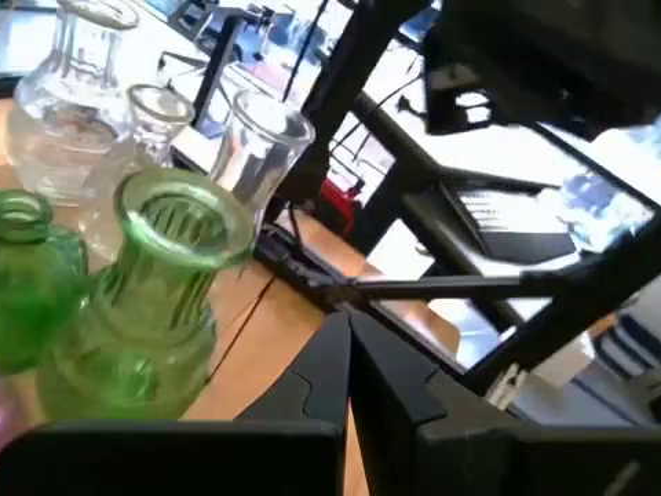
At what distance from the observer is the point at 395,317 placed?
631 millimetres

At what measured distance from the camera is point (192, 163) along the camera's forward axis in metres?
0.669

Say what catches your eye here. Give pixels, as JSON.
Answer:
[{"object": "ribbed green vase", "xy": [154, 310]}]

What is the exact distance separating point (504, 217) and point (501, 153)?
247 mm

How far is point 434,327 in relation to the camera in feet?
2.273

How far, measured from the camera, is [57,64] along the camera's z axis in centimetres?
25.9

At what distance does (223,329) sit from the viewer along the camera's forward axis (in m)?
0.480

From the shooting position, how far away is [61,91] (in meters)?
0.262

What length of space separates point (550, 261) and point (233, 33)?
1.804m

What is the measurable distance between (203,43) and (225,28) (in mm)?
747

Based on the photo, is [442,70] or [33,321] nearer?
[33,321]

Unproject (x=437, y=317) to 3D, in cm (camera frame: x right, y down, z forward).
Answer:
(16.7, 11.0, 71.5)

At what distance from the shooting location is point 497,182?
98.7 centimetres

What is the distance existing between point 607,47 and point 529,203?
102.7 centimetres

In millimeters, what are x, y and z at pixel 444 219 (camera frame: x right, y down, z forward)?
(208, -52, 840)

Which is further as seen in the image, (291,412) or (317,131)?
(317,131)

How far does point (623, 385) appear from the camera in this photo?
287.6cm

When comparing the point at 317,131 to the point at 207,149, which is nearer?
the point at 317,131
